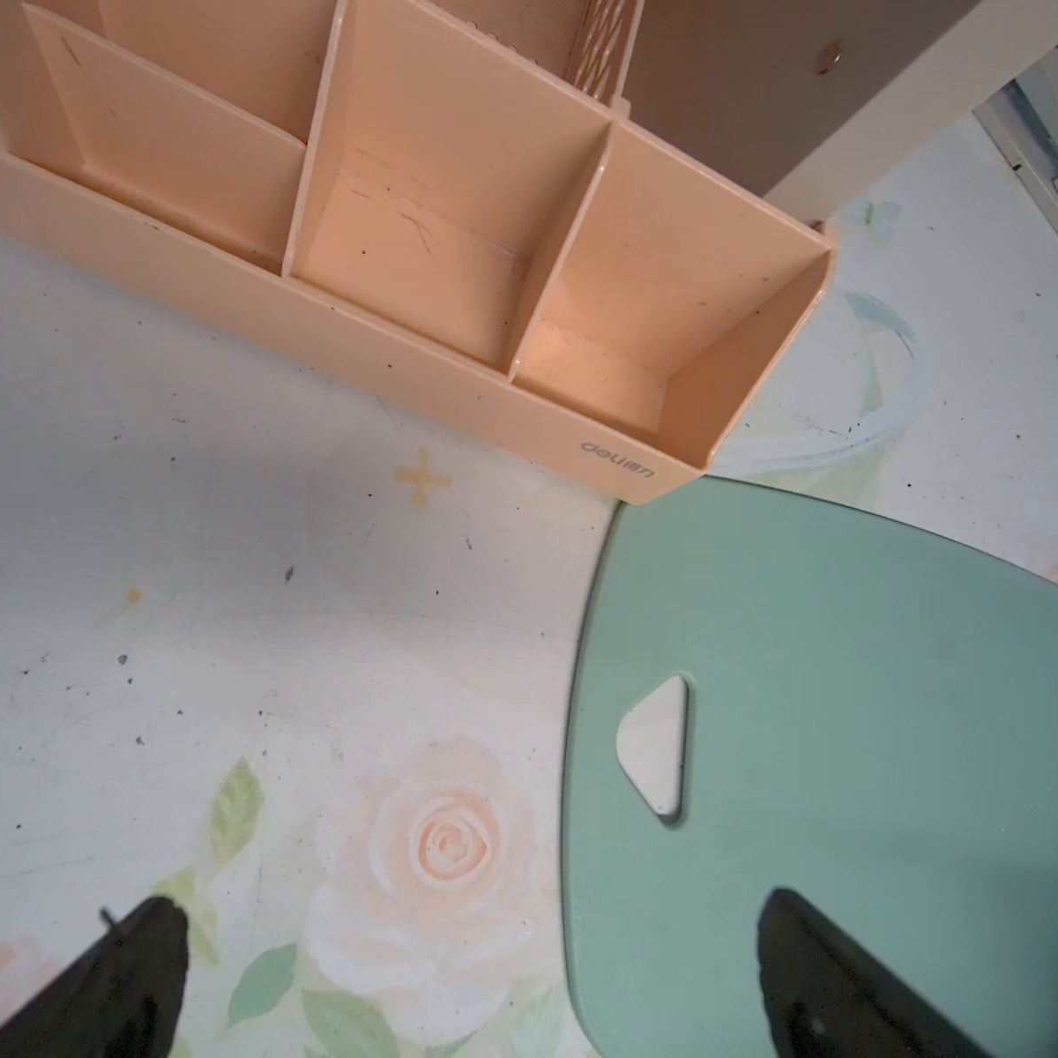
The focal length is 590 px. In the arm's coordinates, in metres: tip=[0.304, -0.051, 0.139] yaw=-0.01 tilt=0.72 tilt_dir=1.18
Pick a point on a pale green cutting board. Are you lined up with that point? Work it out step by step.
Pale green cutting board: at (879, 659)
Spot straight below the gripper: (365, 766)
Error right in the picture: about 0.254 m
Error up in the picture: about 0.038 m
Picture right, in the arm's axes = (cos(yaw), sin(yaw)) = (cos(-0.01), sin(-0.01)) = (1.000, -0.010)
Picture up, in the arm's axes = (-sin(yaw), cos(yaw)) = (0.010, 1.000)
Move = error right * picture right + error up * picture up = 0.254 * (1.000, -0.010) + 0.038 * (0.010, 1.000) = (0.254, 0.035) m
Target = tip + move = (0.304, -0.051) + (0.254, 0.035) = (0.558, -0.016) m
Distance to move = sqrt(0.254^2 + 0.035^2) = 0.256 m
Lined up (within 0.02 m)? 0.256 >= 0.02, so no
